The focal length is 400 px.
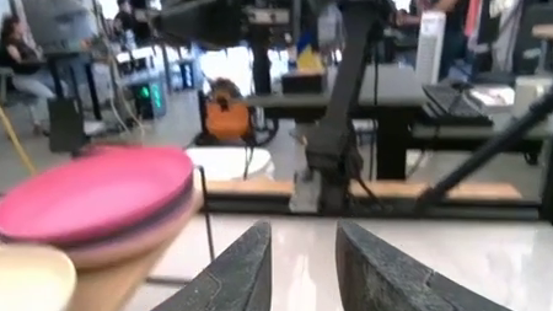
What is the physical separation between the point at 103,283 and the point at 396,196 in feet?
1.863

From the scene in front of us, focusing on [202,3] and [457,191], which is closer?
[202,3]

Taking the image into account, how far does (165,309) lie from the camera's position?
0.061 m

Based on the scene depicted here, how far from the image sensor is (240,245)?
8.8 cm

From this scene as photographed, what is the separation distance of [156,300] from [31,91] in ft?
13.431

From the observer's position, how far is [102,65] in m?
3.888

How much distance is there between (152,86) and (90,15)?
0.923 metres

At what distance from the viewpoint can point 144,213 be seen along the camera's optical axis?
1.094ft

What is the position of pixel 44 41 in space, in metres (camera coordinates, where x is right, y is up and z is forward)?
(-2.053, 1.011, 3.499)

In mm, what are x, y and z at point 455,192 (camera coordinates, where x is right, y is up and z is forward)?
(339, -71, 760)

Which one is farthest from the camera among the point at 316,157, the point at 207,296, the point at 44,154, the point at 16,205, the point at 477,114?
the point at 44,154

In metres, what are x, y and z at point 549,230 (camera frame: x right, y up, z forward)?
(0.435, -0.120, 0.634)

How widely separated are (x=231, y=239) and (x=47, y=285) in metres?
0.366

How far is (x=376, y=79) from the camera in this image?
1.088 meters

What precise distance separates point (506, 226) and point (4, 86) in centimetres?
445.3

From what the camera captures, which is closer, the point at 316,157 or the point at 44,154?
the point at 316,157

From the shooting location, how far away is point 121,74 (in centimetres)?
401.6

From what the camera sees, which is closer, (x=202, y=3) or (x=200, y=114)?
(x=202, y=3)

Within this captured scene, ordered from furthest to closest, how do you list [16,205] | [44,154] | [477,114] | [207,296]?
[44,154]
[477,114]
[16,205]
[207,296]

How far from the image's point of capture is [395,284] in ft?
0.222

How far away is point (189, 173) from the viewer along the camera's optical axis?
38.9 centimetres

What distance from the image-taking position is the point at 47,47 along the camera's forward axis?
3518 millimetres

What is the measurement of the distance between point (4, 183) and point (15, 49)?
1343mm
